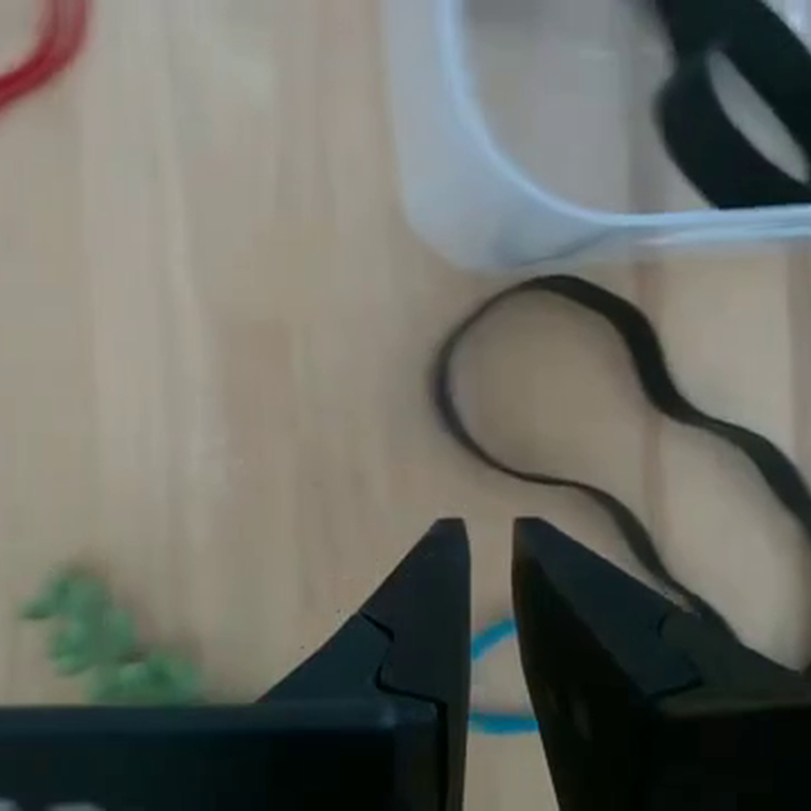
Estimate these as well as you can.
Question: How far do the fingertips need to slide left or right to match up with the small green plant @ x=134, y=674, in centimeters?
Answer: left 7.5 cm

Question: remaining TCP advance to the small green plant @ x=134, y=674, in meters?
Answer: 0.039 m

